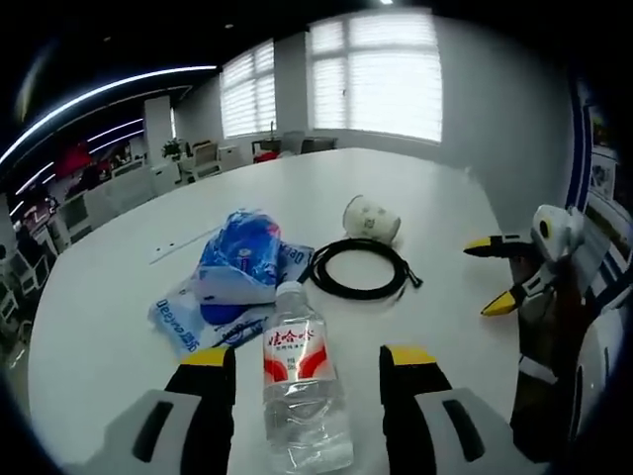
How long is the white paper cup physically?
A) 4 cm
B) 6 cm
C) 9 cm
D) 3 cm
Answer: C
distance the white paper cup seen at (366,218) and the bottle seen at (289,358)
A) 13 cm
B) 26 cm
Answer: B
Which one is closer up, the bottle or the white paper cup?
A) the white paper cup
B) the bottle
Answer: B
